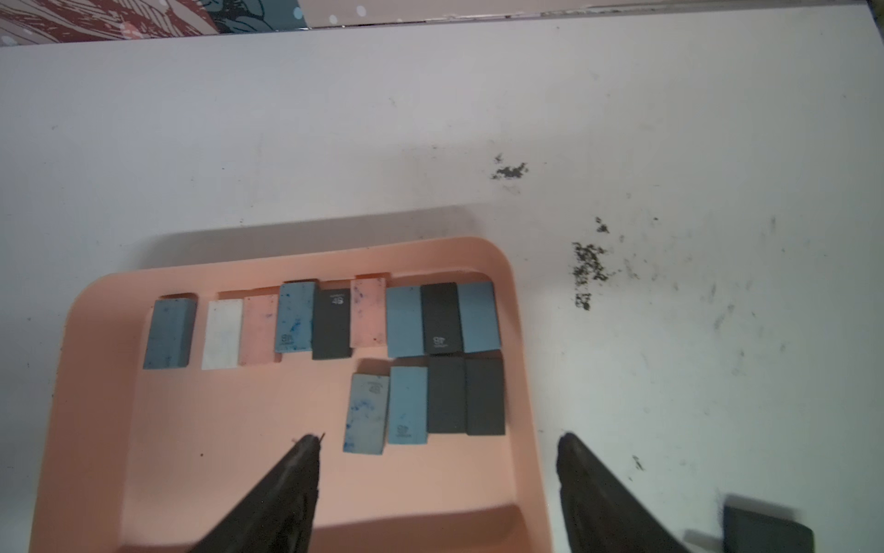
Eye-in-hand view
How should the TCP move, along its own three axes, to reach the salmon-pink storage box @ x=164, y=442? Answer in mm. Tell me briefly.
Go 185 mm left, 98 mm down and 74 mm forward.

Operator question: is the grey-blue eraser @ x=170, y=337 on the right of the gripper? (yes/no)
no

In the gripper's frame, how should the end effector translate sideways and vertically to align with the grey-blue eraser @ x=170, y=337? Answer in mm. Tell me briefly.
Go 185 mm left and 43 mm down.

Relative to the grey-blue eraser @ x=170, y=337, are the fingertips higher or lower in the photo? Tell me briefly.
In the photo, the fingertips appear lower than the grey-blue eraser @ x=170, y=337.

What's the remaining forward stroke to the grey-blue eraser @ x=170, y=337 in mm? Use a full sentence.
In the gripper's forward direction, the gap from the tips to the grey-blue eraser @ x=170, y=337 measures 107 mm.

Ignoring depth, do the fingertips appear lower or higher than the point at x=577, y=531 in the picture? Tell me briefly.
The fingertips are higher in the picture.

